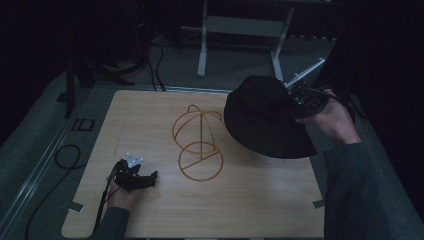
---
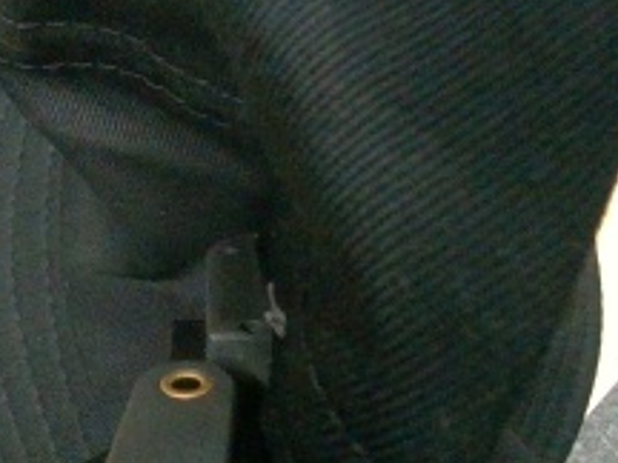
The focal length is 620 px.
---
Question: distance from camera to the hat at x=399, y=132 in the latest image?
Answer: 5.5 cm.

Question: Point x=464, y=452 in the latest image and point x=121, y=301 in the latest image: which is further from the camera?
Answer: Point x=121, y=301 in the latest image.

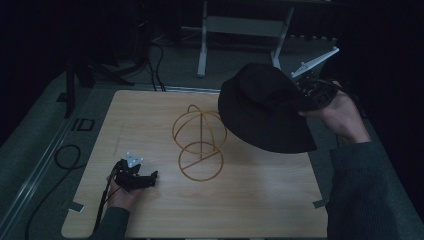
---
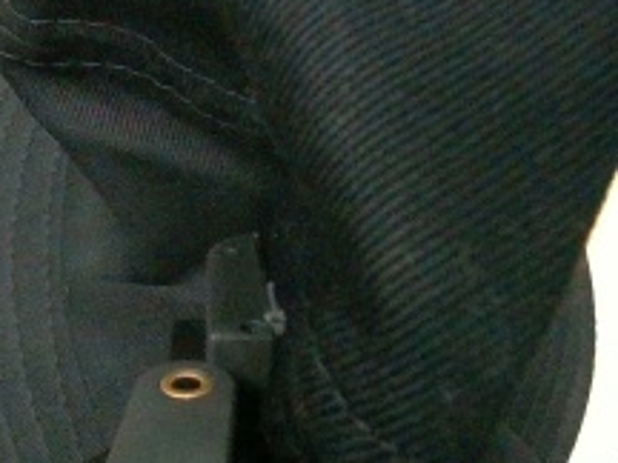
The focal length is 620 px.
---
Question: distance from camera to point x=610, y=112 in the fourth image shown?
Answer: 5.5 cm.

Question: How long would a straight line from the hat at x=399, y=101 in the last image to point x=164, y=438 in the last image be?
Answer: 4.1 cm.

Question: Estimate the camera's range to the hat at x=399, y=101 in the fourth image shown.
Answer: 5.5 cm.

